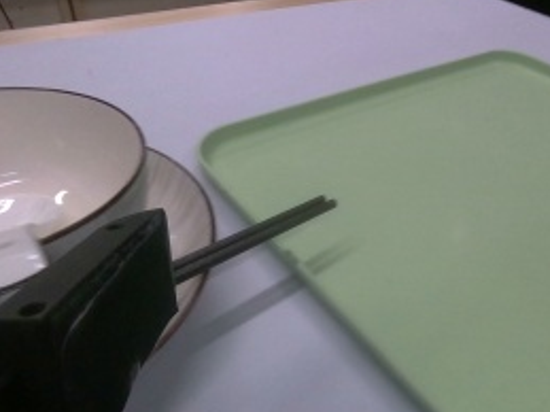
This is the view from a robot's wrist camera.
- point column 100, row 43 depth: 44.4 cm.
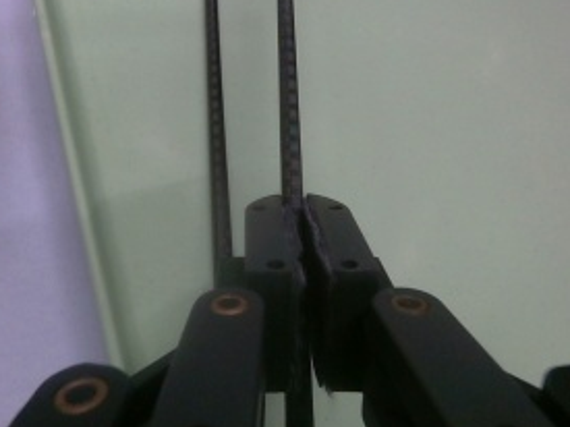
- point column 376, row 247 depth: 15.3 cm.
